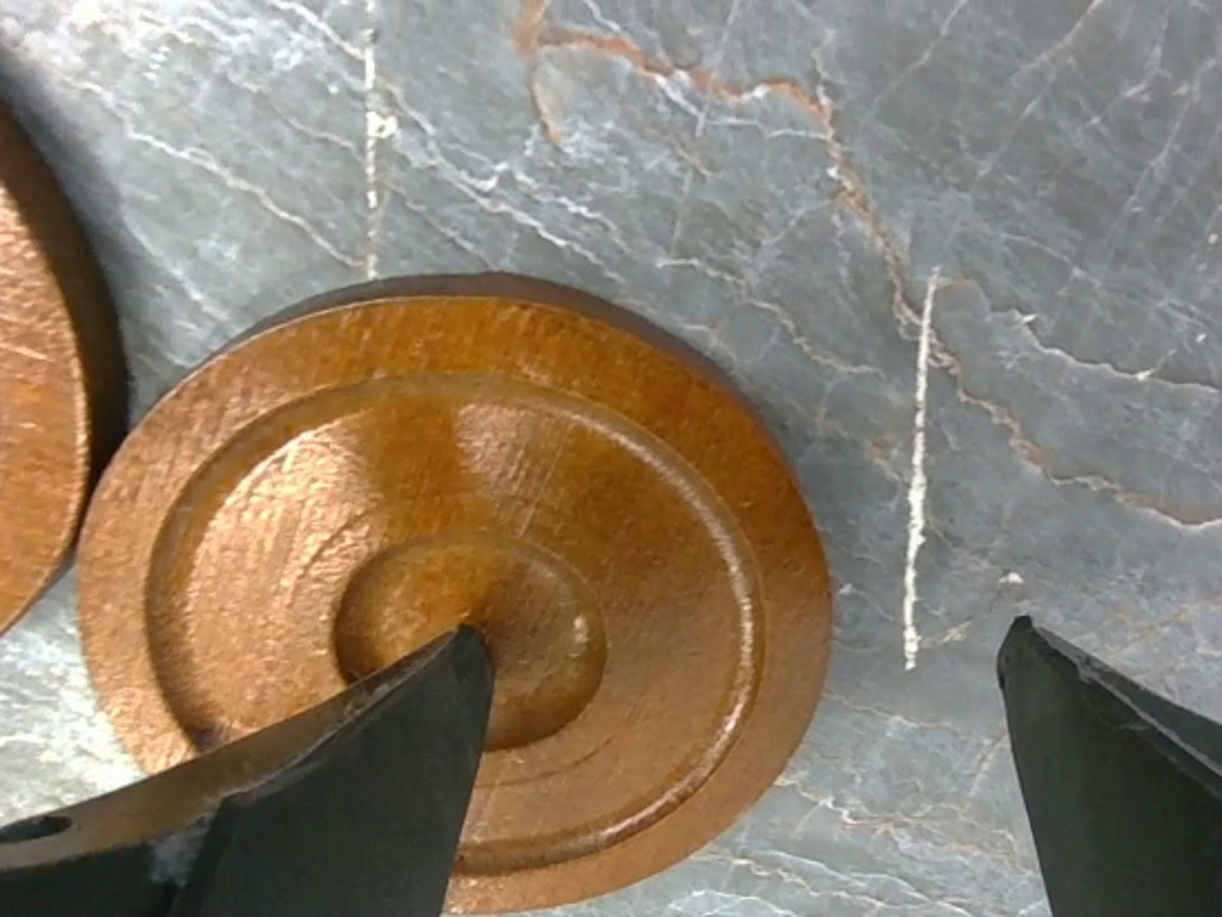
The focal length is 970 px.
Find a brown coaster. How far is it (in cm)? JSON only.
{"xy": [460, 456], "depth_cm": 13.1}
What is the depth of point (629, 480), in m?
0.136
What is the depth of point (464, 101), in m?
0.120
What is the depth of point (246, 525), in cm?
13.3
